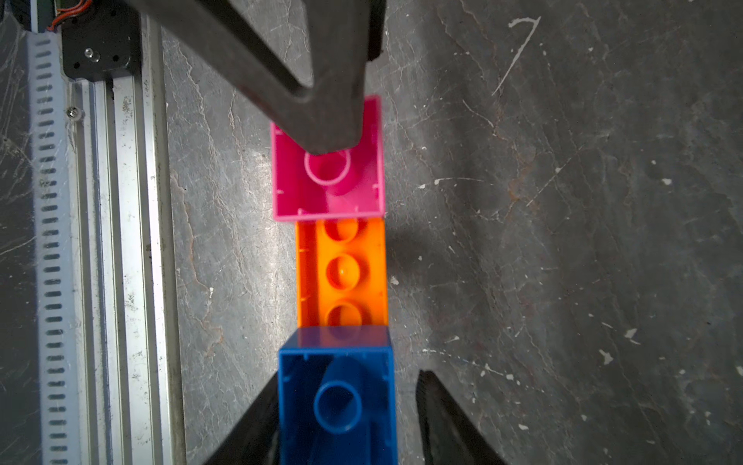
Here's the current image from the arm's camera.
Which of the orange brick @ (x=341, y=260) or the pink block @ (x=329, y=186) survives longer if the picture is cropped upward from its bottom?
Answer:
the pink block
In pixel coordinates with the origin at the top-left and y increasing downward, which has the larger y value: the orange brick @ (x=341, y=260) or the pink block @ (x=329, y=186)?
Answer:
the orange brick
